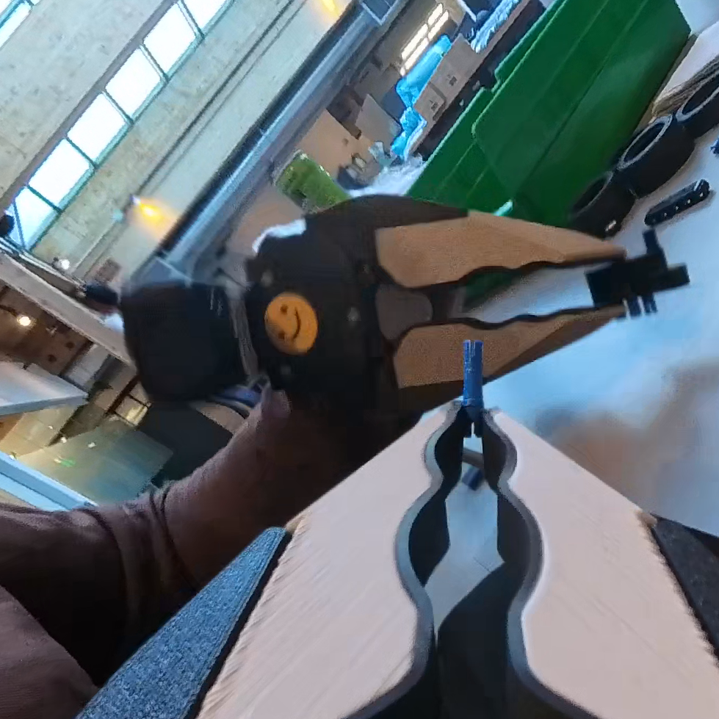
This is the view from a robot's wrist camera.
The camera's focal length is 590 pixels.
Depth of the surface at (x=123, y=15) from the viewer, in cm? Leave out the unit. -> 535.8
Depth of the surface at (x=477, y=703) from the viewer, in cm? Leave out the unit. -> 23.8
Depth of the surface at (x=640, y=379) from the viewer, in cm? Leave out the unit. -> 23.6
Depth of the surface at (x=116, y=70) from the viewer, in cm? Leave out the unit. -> 536.5
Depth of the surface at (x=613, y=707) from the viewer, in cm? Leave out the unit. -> 5.7
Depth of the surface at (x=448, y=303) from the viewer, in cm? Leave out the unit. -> 28.1
